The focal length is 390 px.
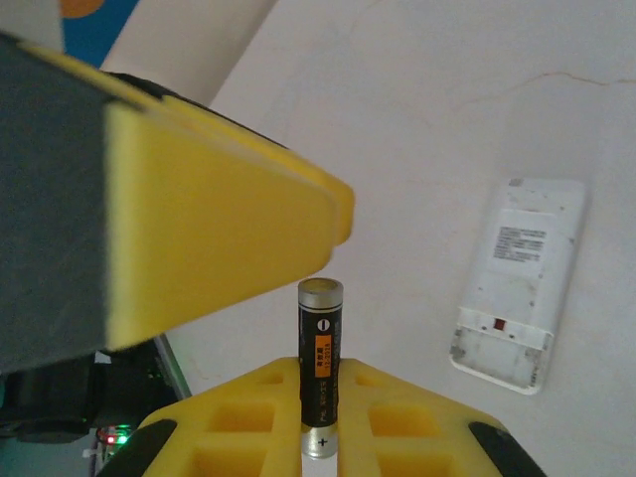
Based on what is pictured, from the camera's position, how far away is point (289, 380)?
0.08 meters

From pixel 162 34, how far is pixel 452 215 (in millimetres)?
482

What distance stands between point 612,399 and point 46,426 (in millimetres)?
407

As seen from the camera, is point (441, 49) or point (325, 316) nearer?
point (325, 316)

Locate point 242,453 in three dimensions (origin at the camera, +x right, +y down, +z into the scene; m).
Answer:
(-0.011, 0.032, 0.058)

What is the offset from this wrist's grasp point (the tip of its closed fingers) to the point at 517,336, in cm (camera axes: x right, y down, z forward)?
(11.4, 2.3, 12.9)

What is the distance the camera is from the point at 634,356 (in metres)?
0.20

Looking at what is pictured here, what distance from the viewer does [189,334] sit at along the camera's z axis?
0.43 metres

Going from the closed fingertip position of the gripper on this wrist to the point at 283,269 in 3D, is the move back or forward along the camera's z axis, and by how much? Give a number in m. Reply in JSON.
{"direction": "back", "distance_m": 0.026}

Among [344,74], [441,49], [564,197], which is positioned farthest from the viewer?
[344,74]

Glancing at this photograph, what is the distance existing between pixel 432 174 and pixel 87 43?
18.57 inches

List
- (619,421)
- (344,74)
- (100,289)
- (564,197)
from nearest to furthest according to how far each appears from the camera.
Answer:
(100,289)
(619,421)
(564,197)
(344,74)

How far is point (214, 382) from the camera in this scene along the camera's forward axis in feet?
1.25

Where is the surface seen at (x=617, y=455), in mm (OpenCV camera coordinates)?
(149, 108, 192)

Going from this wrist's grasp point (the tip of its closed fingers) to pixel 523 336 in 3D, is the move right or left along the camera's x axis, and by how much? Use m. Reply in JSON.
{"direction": "right", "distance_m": 0.117}

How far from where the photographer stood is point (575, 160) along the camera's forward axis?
0.25 metres

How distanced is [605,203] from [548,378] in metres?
0.11

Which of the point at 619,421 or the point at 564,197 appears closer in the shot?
the point at 619,421

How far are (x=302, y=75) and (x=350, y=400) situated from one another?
0.44 meters

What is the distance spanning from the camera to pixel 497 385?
23.4 centimetres

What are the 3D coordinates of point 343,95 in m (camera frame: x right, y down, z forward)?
(0.028, -0.145, 0.397)

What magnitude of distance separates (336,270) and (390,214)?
0.216 ft

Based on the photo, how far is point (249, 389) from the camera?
0.07 meters

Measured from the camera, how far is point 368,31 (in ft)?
1.33

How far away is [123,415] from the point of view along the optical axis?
38.0cm

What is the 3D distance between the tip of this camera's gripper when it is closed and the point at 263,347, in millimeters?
275

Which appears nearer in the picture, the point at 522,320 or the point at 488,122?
the point at 522,320
